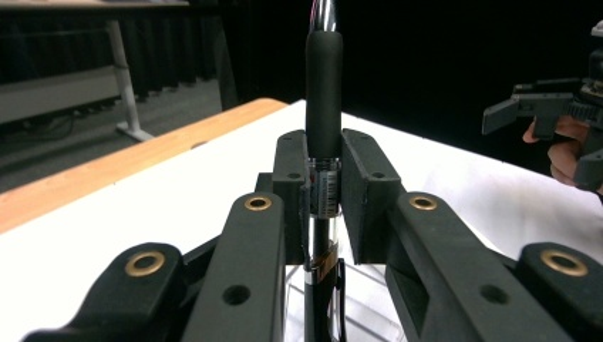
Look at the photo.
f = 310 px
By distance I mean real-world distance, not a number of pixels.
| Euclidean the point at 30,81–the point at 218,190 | 153.3 cm |
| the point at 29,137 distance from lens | 173.5 cm |
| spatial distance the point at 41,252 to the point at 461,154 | 54.0 cm |
